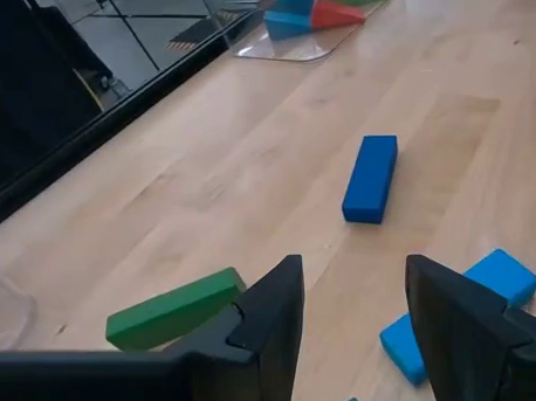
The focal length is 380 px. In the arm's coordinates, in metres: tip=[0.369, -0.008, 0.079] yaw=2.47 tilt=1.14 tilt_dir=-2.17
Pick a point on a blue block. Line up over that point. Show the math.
Blue block: pixel (502, 277)
Where the gripper would land: (372, 390)
Offset right in the picture ≈ 0.067 m
Offset up in the picture ≈ 0.041 m
Picture right, in the arm's axes = (cos(yaw), sin(yaw)) = (cos(2.47), sin(2.47)) = (-0.783, 0.622)
Picture up, in the arm's axes = (-sin(yaw), cos(yaw)) = (-0.622, -0.783)
Move = offset right * picture right + offset up * picture up = 0.067 * (-0.783, 0.622) + 0.041 * (-0.622, -0.783) = (-0.078, 0.010) m
Goal = tip + move = (0.369, -0.008) + (-0.078, 0.010) = (0.291, 0.002) m
Length of the move = sqrt((-0.078)^2 + 0.010^2) = 0.079 m
Lined up before the move (within 0.02 m)? 0.079 >= 0.02, so no
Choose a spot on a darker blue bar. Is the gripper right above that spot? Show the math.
Darker blue bar: pixel (371, 178)
Where the gripper would land: (372, 390)
Offset right in the picture ≈ 0.014 m
Offset up in the picture ≈ 0.126 m
Picture right, in the arm's axes = (cos(yaw), sin(yaw)) = (cos(2.47), sin(2.47)) = (-0.783, 0.622)
Picture up, in the arm's axes = (-sin(yaw), cos(yaw)) = (-0.622, -0.783)
Move = offset right * picture right + offset up * picture up = 0.014 * (-0.783, 0.622) + 0.126 * (-0.622, -0.783) = (-0.089, -0.090) m
Goal = tip + move = (0.369, -0.008) + (-0.089, -0.090) = (0.280, -0.098) m
Length of the move = sqrt((-0.089)^2 + (-0.090)^2) = 0.127 m
Lined up (within 0.02 m)? 0.127 >= 0.02, so no
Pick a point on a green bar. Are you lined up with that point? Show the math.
Green bar: pixel (173, 310)
Where the gripper would land: (372, 390)
Offset right in the picture ≈ -0.099 m
Offset up in the picture ≈ 0.041 m
Picture right, in the arm's axes = (cos(yaw), sin(yaw)) = (cos(2.47), sin(2.47)) = (-0.783, 0.622)
Picture up, in the arm's axes = (-sin(yaw), cos(yaw)) = (-0.622, -0.783)
Move = offset right * picture right + offset up * picture up = -0.099 * (-0.783, 0.622) + 0.041 * (-0.622, -0.783) = (0.052, -0.094) m
Goal = tip + move = (0.369, -0.008) + (0.052, -0.094) = (0.421, -0.102) m
Length of the move = sqrt(0.052^2 + (-0.094)^2) = 0.107 m
Lined up (within 0.02 m)? 0.107 >= 0.02, so no
